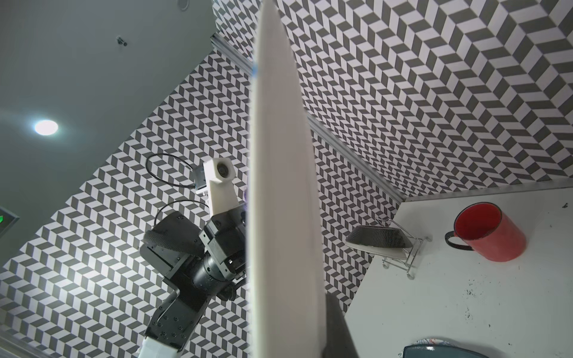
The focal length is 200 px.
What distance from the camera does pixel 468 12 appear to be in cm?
29.4

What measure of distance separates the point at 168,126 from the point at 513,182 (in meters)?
0.961

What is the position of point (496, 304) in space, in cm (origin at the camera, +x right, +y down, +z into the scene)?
(36.6, 20.4, 36.7)

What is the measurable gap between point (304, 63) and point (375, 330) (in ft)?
2.369

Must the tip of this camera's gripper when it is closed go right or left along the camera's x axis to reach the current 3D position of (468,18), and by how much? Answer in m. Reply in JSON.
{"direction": "right", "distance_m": 0.255}

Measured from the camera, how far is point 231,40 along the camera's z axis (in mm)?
691

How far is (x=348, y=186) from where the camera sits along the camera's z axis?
785 mm

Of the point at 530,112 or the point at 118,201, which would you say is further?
the point at 118,201

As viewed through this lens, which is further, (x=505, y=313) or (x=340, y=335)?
(x=505, y=313)

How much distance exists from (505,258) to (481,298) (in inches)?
3.38

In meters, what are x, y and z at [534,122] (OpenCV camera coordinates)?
(0.413, -0.103, 0.348)

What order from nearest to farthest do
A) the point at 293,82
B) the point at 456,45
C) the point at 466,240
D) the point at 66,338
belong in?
the point at 293,82, the point at 456,45, the point at 466,240, the point at 66,338

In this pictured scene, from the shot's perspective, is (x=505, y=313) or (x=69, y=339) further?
(x=69, y=339)

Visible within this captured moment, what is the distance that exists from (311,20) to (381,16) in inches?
6.42

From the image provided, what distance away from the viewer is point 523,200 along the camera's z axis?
43.0 cm

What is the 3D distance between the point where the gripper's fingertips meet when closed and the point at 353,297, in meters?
0.740

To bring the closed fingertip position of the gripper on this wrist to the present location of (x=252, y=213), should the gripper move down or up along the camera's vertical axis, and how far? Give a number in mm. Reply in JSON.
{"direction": "up", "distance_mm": 42}

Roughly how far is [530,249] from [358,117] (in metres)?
0.456

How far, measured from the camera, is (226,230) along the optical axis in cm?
24.9

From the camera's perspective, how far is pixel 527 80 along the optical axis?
0.311 m

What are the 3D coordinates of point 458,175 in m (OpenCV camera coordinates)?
(0.437, -0.025, 0.541)

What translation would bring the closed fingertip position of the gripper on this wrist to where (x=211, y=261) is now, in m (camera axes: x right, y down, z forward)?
(-0.112, 0.042, 0.166)

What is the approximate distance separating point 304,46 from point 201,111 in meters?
0.402

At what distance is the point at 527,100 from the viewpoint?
330mm

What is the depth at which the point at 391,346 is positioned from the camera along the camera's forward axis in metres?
0.484

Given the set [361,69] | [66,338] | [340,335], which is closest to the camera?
[340,335]

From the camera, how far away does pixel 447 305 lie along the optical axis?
17.06 inches
